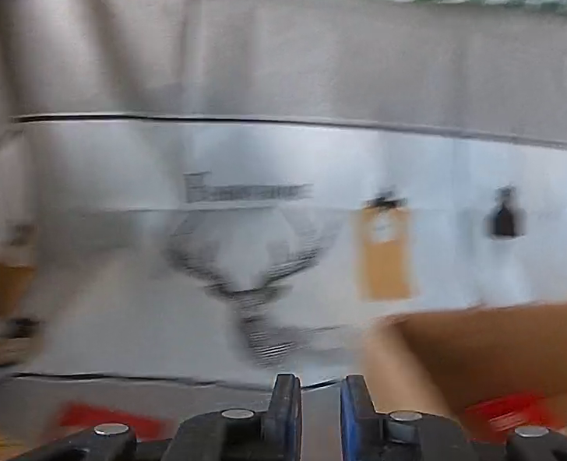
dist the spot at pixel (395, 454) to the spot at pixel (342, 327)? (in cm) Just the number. 47.8
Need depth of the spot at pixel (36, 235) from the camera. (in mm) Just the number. 523
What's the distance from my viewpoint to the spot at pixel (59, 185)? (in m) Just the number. 0.528
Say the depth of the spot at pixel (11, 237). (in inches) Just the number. 18.4
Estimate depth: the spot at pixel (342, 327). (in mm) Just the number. 569
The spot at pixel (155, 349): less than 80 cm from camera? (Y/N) Y
